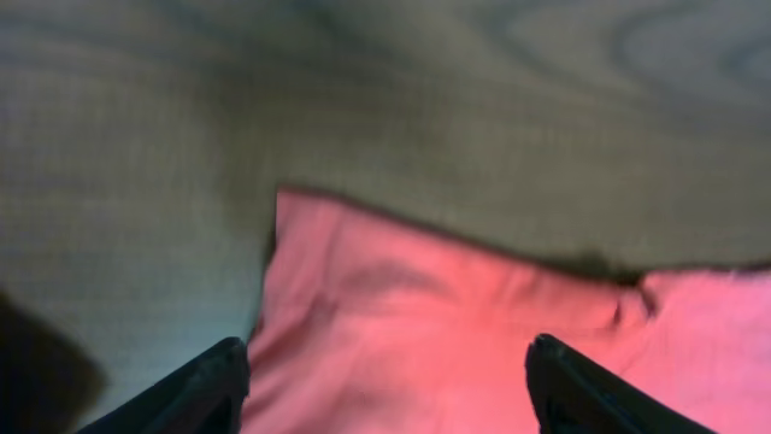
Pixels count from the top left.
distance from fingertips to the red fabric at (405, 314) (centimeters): 12.3
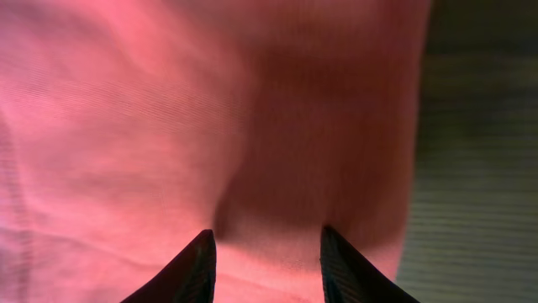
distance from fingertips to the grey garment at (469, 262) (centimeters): 9.6
